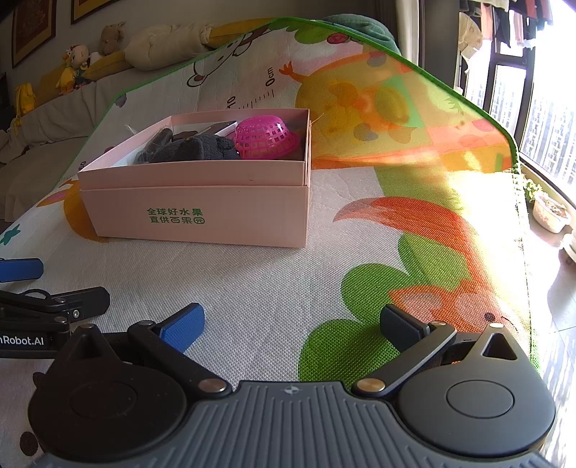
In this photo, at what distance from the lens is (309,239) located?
0.690 feet

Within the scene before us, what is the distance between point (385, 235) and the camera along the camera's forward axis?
215mm

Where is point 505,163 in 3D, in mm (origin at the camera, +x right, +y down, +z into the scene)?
(293, -109, 267)

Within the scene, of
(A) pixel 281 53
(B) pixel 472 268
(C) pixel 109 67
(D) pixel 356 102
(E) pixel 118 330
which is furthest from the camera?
(C) pixel 109 67

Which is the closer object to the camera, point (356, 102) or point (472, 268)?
point (472, 268)

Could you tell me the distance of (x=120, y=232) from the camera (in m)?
0.204

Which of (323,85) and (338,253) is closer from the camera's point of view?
(338,253)

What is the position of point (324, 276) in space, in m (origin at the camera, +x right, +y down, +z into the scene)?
(0.023, 0.022, 0.180)

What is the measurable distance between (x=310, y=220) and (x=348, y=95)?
0.276 metres

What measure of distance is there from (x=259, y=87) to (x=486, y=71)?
10.322ft

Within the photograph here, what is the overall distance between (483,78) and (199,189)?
3487 millimetres

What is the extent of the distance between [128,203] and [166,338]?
13.9cm

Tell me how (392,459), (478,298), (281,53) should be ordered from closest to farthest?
1. (392,459)
2. (478,298)
3. (281,53)

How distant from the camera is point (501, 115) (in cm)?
194.7

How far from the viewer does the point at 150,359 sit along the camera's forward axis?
7.0 cm

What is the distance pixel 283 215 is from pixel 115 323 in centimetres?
13.7

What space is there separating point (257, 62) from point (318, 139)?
0.270 m

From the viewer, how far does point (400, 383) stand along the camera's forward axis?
5.7 cm

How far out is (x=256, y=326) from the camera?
0.149 metres

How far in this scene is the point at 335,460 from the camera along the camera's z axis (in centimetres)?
3.5

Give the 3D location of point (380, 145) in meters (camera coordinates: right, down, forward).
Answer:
(0.124, -0.136, 0.341)

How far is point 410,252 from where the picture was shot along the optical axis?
0.199m
